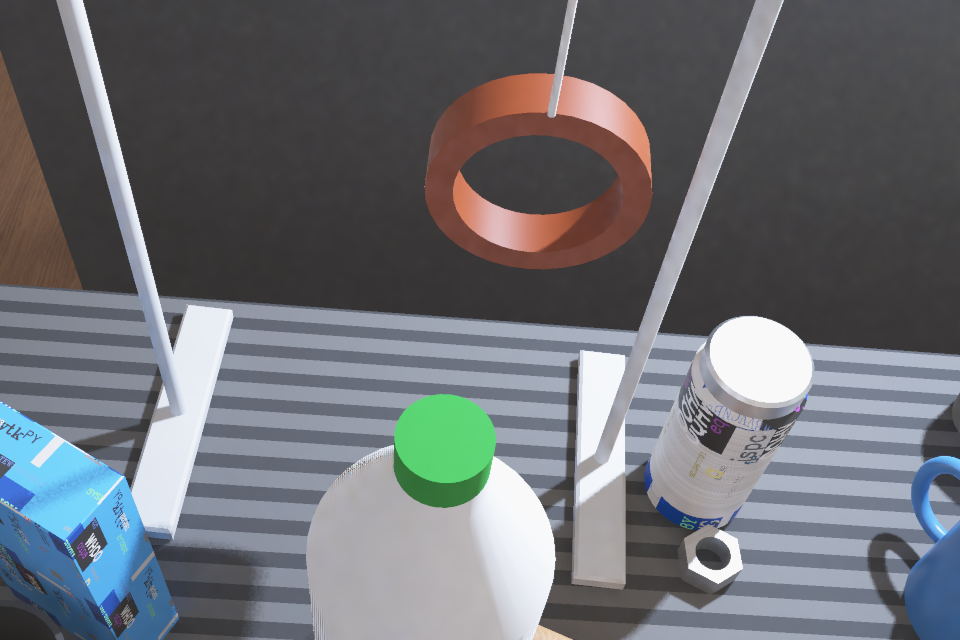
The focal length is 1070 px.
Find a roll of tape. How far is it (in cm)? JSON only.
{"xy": [525, 116], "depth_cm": 44.0}
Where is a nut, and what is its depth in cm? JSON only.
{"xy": [719, 547], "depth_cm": 63.4}
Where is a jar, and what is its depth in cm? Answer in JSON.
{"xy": [728, 421], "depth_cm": 54.9}
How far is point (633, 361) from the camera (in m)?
0.568
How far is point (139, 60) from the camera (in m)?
0.853
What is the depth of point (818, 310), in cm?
109.2
